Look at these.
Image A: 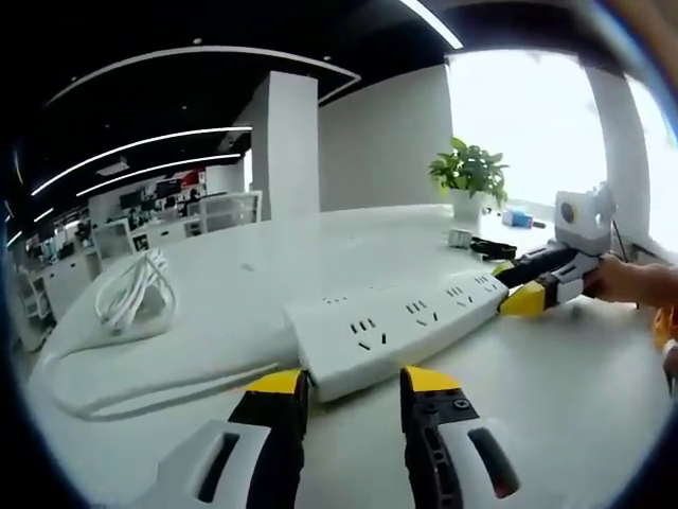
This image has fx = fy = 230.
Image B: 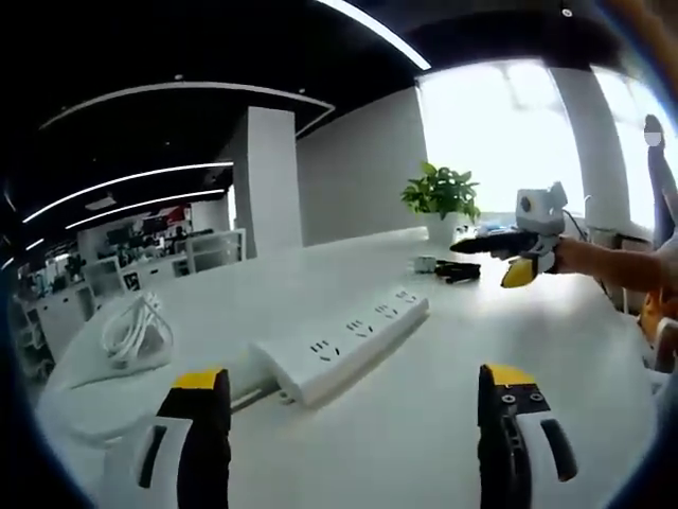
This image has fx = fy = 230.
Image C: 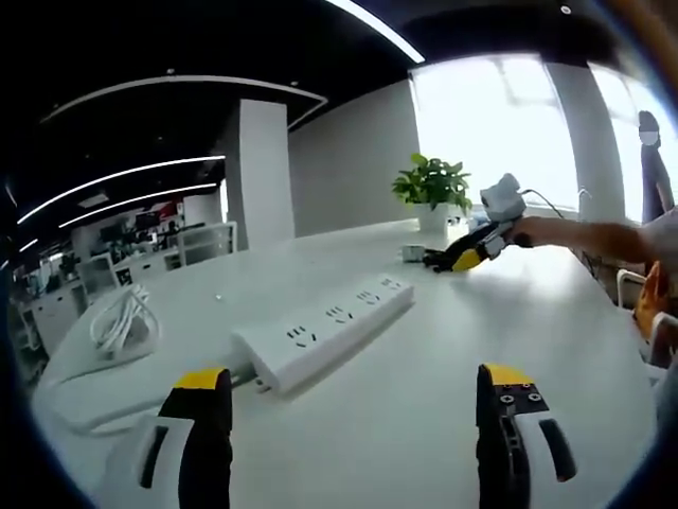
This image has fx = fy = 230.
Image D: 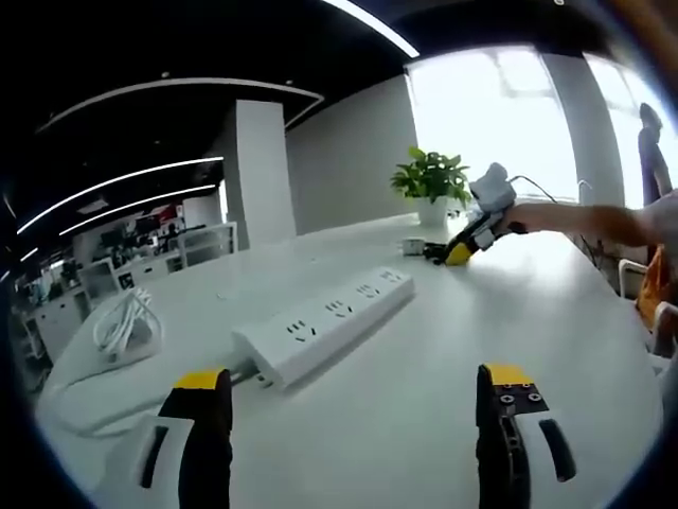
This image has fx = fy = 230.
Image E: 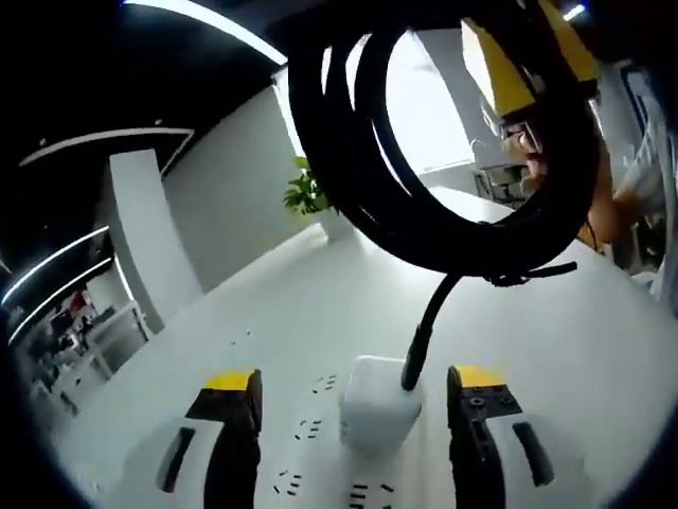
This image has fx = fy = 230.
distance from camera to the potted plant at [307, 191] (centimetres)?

about 83.6 cm

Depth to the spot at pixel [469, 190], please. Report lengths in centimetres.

about 191.9 cm

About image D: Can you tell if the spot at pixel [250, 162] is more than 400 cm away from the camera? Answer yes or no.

no

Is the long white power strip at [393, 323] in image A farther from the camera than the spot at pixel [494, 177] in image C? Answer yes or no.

no

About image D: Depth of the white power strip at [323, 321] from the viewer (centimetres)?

about 18.5 cm

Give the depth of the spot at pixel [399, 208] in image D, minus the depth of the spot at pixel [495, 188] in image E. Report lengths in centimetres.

93.8 cm

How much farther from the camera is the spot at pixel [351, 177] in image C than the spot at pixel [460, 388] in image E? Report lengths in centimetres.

277.7 cm

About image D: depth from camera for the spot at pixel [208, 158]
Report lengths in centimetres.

about 360.3 cm

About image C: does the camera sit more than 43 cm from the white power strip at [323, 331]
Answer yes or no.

no

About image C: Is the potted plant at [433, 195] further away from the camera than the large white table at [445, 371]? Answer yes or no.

yes

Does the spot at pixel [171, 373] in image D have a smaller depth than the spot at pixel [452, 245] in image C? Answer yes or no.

yes

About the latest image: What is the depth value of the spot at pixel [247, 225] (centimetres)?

about 252.8 cm

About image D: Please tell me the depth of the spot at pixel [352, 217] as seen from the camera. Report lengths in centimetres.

about 302.5 cm

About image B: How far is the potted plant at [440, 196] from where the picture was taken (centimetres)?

about 85.3 cm

